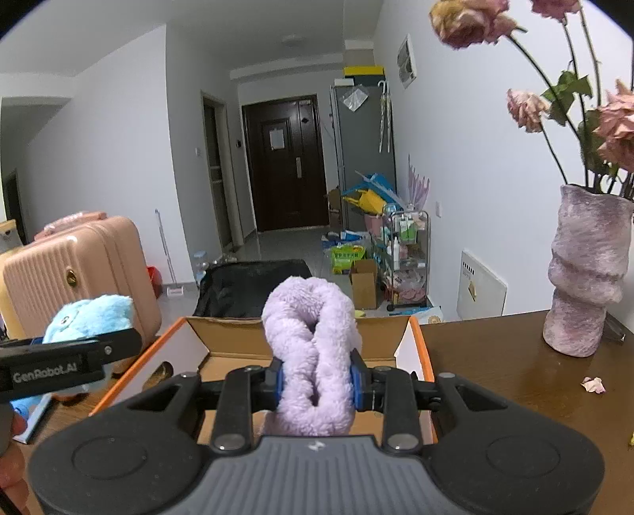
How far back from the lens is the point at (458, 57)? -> Its depth is about 0.877 m.
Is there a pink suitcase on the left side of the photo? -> Yes, a pink ribbed suitcase is on the left side.
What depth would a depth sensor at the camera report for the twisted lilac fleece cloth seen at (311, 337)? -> It's 0.127 m away.
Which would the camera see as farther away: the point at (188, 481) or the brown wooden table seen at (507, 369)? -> The brown wooden table seen at (507, 369) is deeper.
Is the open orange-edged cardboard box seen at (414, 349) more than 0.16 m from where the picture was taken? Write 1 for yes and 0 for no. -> 1
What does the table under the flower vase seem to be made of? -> The table seems to be made of brown wood.
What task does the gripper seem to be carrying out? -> It seems to be moving a fluffy lilac item into or out of an open box.
